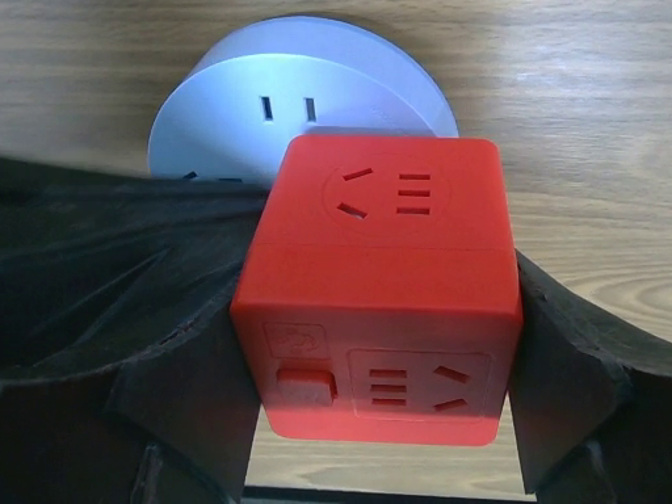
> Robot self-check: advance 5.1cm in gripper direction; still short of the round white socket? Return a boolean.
False
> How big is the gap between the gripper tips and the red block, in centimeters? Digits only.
4.7
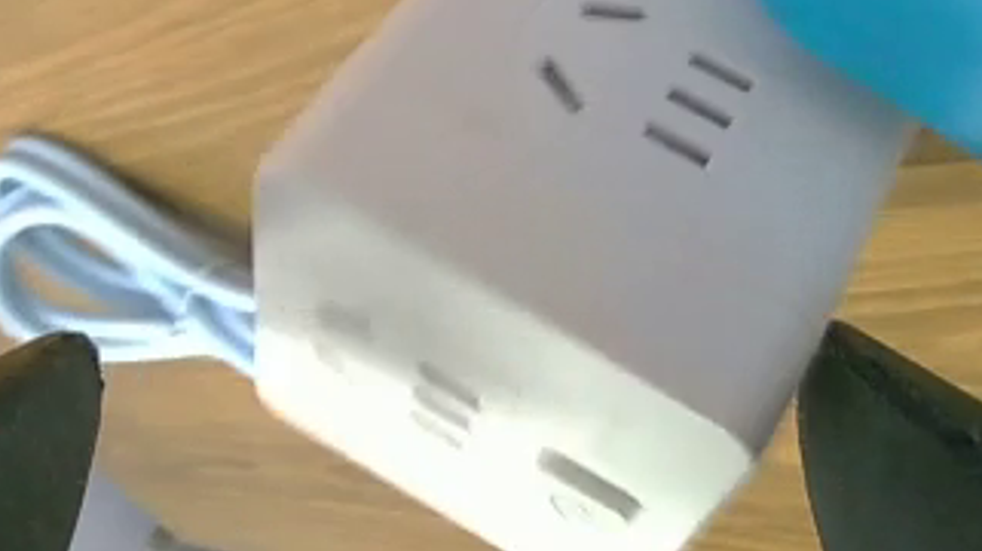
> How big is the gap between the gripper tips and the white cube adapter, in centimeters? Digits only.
3.3
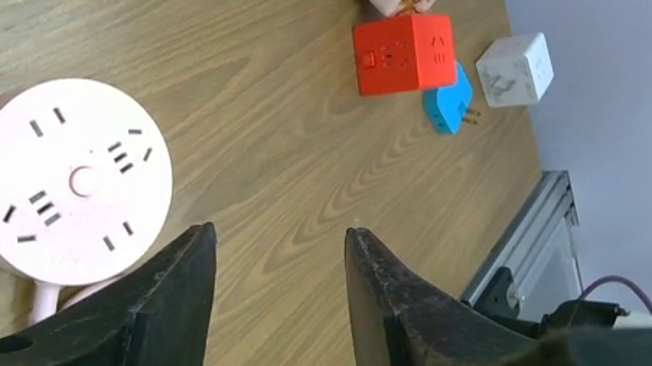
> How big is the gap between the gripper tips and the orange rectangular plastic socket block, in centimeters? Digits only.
32.1
